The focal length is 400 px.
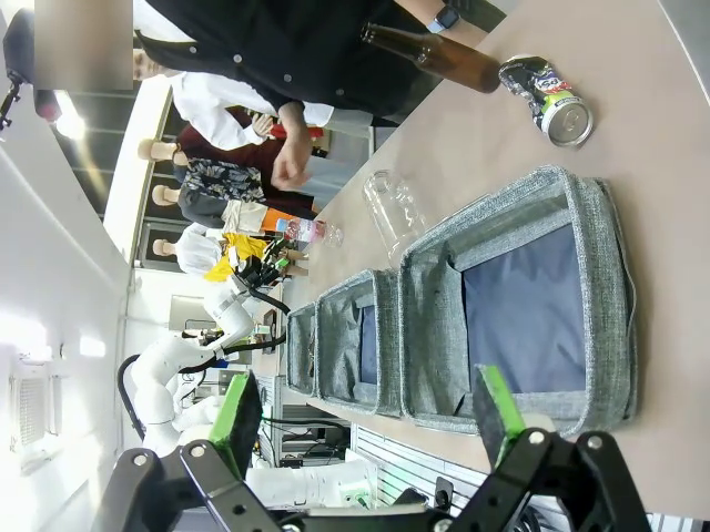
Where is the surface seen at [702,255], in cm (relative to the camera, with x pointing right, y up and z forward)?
(27.0, 1.4, 22.8)

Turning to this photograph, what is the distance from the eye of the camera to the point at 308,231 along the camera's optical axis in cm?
116.9

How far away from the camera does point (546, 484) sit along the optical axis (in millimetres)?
92

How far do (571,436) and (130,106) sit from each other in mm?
5080

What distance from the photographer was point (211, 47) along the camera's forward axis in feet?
2.11

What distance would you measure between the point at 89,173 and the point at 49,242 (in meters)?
1.73

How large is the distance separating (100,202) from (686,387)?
5.27 meters

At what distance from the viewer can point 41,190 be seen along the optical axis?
2330mm

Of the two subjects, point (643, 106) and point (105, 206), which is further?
point (105, 206)

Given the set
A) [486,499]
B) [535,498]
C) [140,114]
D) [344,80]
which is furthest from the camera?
[140,114]

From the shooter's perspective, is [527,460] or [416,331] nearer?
[527,460]

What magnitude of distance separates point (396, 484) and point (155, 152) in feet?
6.46

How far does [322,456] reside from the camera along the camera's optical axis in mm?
2480

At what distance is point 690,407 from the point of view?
0.725ft

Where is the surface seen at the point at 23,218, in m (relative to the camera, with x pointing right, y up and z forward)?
(-2.322, 0.384, 2.102)

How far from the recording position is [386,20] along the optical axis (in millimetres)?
639

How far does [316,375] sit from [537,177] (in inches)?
24.49

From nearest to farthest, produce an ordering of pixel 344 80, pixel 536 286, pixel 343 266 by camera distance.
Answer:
1. pixel 536 286
2. pixel 344 80
3. pixel 343 266

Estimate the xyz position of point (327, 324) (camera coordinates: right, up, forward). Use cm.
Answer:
(-5.9, -10.7, 84.1)

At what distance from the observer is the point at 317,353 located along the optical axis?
0.82m

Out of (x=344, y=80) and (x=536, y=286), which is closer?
(x=536, y=286)

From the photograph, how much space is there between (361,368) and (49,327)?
9.993 feet

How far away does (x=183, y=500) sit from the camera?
9.1cm
